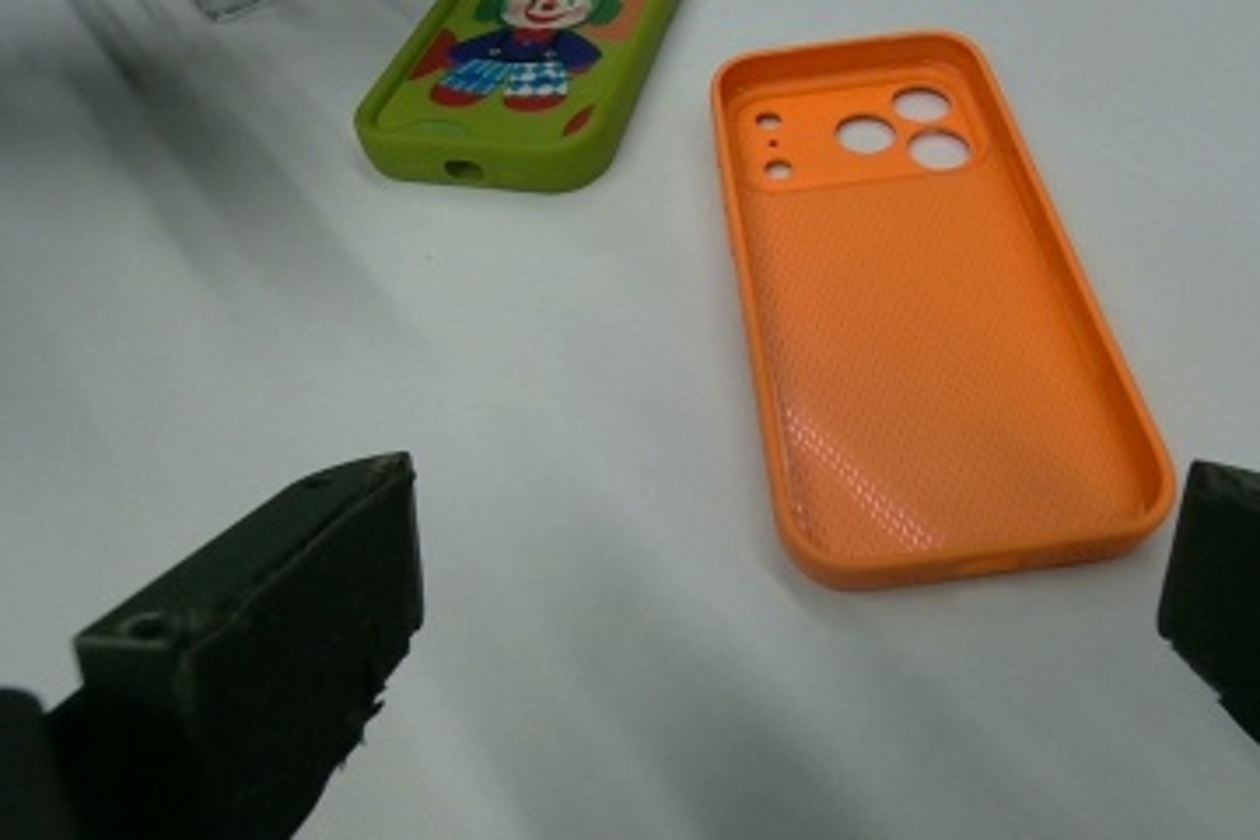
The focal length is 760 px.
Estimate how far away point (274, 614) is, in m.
0.06
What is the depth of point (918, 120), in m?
0.21
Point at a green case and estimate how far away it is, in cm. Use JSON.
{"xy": [498, 103], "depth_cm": 21.6}
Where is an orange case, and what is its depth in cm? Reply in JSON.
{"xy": [967, 456], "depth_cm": 15.5}
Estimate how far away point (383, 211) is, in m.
0.21
